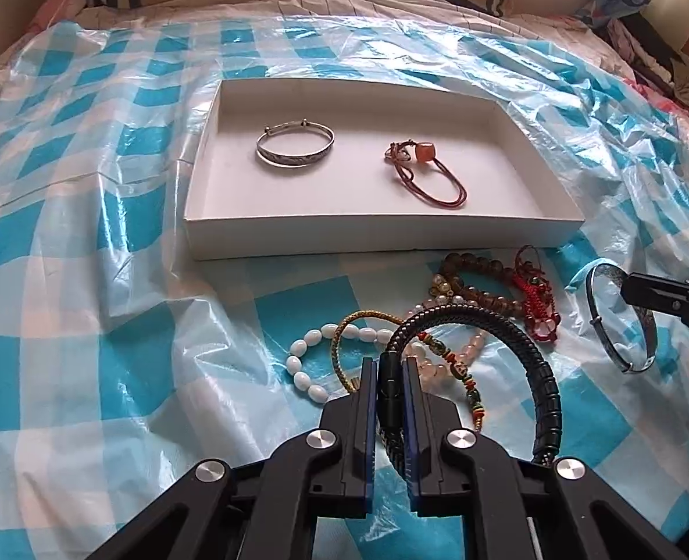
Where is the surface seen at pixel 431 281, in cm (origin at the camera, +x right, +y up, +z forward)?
(5.5, -0.1, 22.1)

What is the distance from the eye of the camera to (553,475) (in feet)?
0.196

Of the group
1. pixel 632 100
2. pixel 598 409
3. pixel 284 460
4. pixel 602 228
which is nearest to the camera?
pixel 284 460

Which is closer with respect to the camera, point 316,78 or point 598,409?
point 598,409

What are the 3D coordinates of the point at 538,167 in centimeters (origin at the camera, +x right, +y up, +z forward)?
(17.9, 10.6, 28.8)

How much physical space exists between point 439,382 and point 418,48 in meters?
0.553

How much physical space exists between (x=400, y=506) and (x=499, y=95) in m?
0.462

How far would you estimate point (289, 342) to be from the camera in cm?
18.5

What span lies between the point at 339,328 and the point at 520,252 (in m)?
0.162

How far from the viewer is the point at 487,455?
70mm

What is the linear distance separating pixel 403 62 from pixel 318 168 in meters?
0.319

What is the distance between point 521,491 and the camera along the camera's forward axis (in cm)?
6.1

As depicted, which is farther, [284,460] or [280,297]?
[280,297]

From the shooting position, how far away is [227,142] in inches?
10.89

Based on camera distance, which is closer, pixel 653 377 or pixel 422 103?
pixel 653 377

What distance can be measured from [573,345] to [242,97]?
33.7cm

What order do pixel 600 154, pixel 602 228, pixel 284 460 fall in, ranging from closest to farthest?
pixel 284 460, pixel 602 228, pixel 600 154

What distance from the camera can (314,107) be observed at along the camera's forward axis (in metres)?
0.312

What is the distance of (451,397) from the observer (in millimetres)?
172

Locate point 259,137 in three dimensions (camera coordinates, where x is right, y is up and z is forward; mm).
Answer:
(-75, 121, 285)

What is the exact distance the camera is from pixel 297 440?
0.263 ft

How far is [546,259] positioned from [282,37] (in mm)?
535

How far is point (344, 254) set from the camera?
0.224 meters
